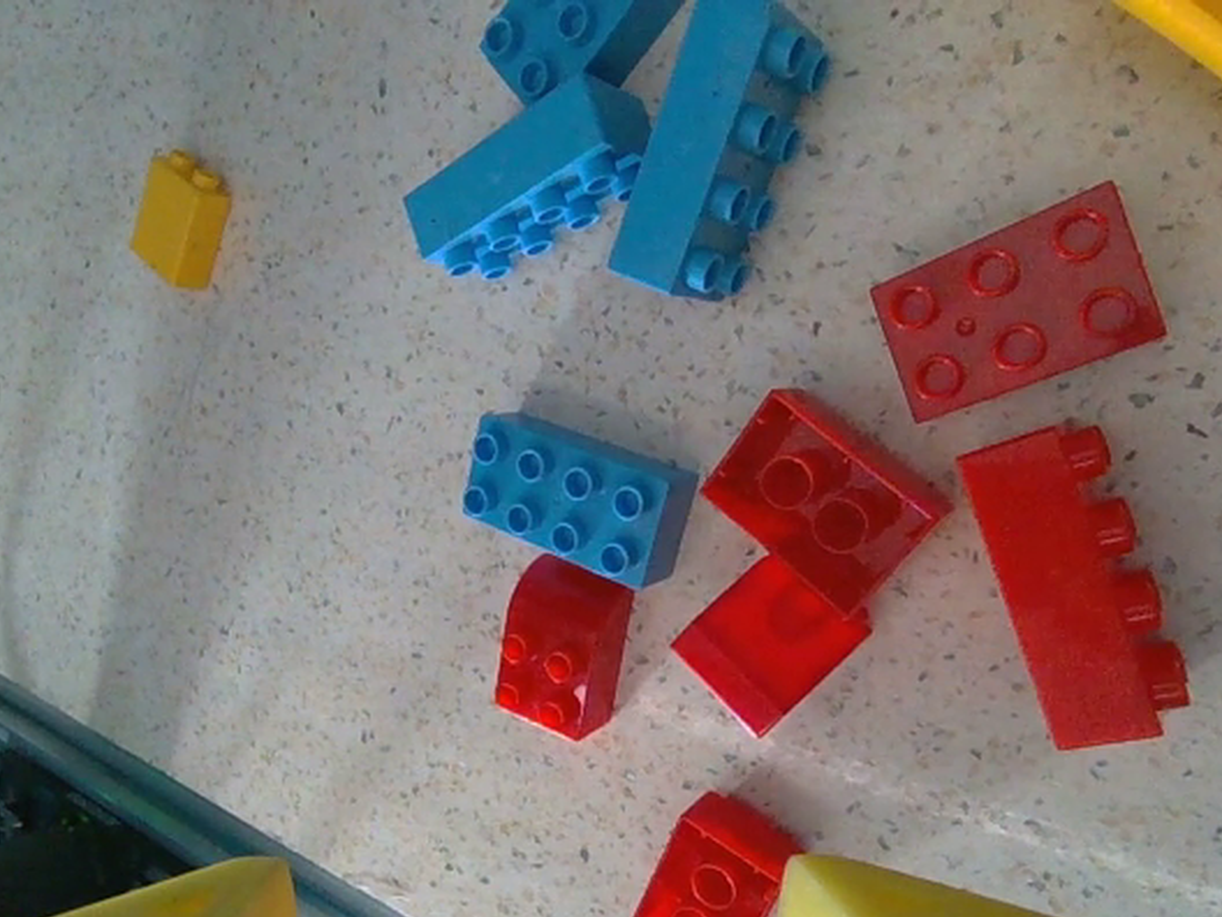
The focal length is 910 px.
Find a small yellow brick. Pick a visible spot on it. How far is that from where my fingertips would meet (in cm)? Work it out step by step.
Where the fingertips would meet: pixel (535, 901), depth ≈ 9.3 cm
Small yellow brick: pixel (186, 202), depth ≈ 33.1 cm
Forward = object depth − fingertip depth = 33.1 − 9.3 = 23.8 cm
Right of the fingertips ≈ -12.5 cm
Down from the fingertips ≈ -16.8 cm
Distance = √(forward² + right² + down²) = √(23.8² + (-12.5)² + (-16.8)²) = 31.7 cm
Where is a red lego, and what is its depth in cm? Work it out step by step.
Position in the image: (1040, 299)
Edge pixels: (992, 238), (1043, 379)
Size in the image = √((1043 − 992)² + (379 − 238)²) = 150 px
True size ≈ 3.1 cm
Depth = focal length × true size / size in the image = 910 × 3.1 / 150 = 18.8 cm
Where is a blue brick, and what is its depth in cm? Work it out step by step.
Position in the image: (593, 503)
Edge pixels: (473, 463), (680, 536)
Size in the image = √((680 − 473)² + (536 − 463)²) = 219 px
True size ≈ 6.5 cm
Depth = focal length × true size / size in the image = 910 × 6.5 / 219 = 27.0 cm
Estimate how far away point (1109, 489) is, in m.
0.195
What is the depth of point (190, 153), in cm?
34.7
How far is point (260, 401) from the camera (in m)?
0.350
